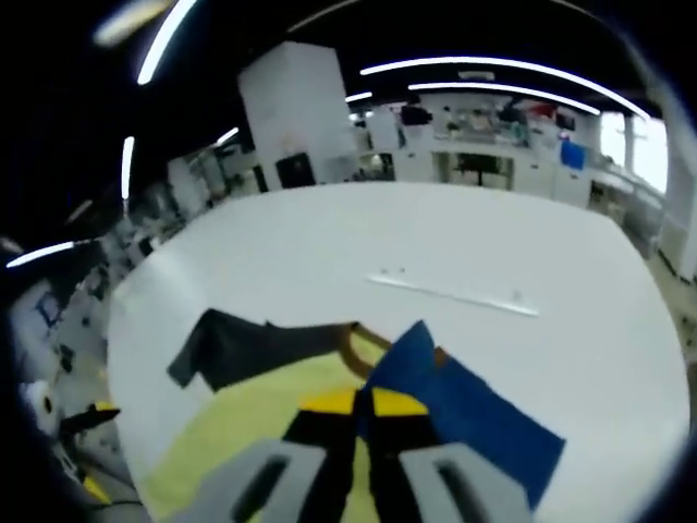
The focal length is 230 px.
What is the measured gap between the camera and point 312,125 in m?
2.23

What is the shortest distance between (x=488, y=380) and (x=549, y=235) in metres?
0.44

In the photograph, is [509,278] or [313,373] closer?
[313,373]

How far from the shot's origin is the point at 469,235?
460 millimetres

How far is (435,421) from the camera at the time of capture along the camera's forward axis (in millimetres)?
190

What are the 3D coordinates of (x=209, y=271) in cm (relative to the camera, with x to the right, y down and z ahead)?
(-43.9, -3.5, 57.5)

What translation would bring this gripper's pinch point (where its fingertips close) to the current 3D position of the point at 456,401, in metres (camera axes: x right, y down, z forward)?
(0.092, 0.068, 0.074)

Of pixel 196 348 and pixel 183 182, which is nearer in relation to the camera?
pixel 196 348

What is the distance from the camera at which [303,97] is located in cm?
198.6

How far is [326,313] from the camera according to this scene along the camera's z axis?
35.5cm

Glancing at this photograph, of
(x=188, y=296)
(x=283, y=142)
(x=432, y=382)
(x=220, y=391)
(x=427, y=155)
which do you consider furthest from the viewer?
(x=283, y=142)

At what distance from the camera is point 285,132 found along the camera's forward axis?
2240mm

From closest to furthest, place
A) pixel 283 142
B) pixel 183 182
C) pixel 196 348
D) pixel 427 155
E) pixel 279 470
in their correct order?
pixel 279 470, pixel 196 348, pixel 427 155, pixel 283 142, pixel 183 182

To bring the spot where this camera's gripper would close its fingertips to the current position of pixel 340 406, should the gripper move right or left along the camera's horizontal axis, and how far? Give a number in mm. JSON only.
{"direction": "left", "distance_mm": 19}

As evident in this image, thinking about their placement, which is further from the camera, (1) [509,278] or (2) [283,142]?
(2) [283,142]

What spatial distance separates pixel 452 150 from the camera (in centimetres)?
179.0

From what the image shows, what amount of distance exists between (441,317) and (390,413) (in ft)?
0.79

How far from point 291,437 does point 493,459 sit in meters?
0.20

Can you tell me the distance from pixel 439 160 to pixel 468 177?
3.146 feet

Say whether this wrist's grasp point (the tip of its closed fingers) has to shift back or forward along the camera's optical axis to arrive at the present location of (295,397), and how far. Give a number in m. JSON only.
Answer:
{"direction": "forward", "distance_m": 0.114}

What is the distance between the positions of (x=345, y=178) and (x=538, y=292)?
2.88 meters

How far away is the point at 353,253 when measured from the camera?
0.48 m

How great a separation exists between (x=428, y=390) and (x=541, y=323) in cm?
19.8

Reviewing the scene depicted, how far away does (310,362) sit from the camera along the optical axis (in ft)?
0.92

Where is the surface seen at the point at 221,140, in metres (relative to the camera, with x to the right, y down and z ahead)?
(-3.118, -3.278, 3.769)

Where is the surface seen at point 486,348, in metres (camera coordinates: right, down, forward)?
(0.160, 0.081, 0.248)

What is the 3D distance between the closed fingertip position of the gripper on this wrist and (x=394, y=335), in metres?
0.17
